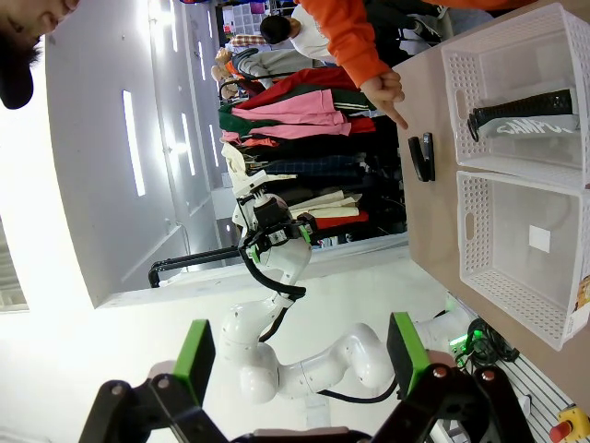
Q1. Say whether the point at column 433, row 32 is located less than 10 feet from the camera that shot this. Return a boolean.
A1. True

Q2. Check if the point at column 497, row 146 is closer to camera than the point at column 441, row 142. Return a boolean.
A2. True

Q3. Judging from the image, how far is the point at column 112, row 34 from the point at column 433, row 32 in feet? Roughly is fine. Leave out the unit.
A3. 10

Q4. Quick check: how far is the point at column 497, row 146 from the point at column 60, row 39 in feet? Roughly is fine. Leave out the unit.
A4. 9

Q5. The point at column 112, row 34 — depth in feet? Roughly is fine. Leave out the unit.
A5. 9

